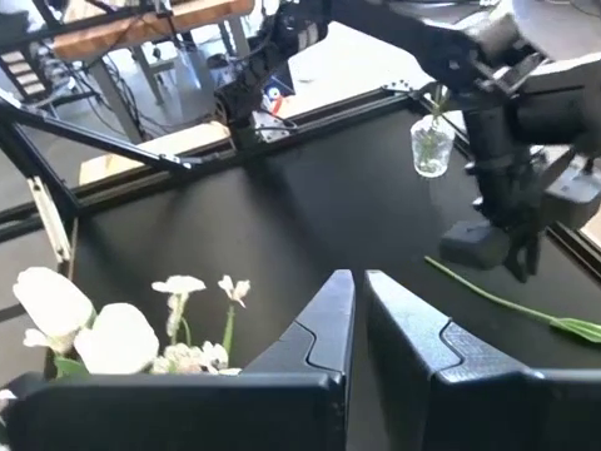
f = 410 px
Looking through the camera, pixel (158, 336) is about 23 in away.
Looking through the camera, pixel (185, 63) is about 111 in away.
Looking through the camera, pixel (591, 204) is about 14 in away.
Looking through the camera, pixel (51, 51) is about 61 in away.
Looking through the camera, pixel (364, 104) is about 34 in away.
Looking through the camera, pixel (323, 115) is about 34 in away.
